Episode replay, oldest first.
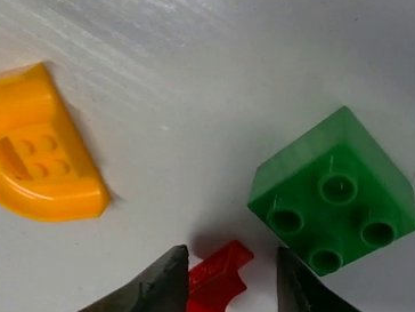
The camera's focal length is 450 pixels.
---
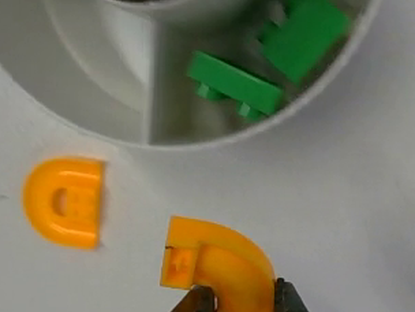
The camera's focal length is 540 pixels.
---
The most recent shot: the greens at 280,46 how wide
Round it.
around 3 cm
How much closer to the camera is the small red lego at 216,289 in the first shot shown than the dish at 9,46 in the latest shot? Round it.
5 cm
